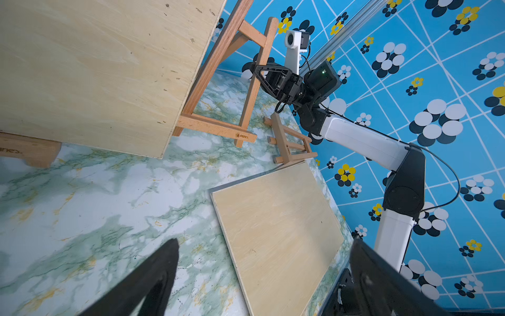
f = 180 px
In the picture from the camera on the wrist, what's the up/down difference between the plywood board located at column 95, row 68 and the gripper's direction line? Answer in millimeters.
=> Up by 74 mm
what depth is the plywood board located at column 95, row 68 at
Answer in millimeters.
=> 200 mm
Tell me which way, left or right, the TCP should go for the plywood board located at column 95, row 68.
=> Left
